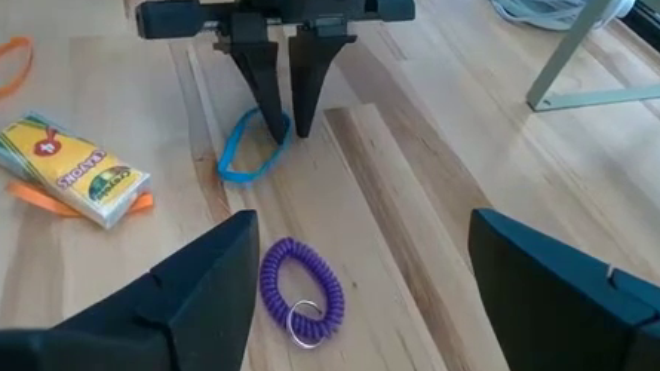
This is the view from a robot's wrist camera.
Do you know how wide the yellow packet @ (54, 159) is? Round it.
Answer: About 4 cm.
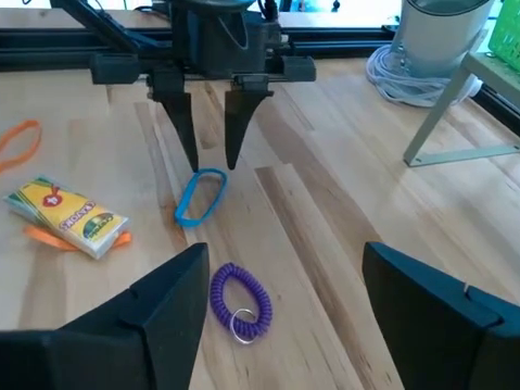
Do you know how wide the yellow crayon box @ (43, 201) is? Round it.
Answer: About 4 cm.
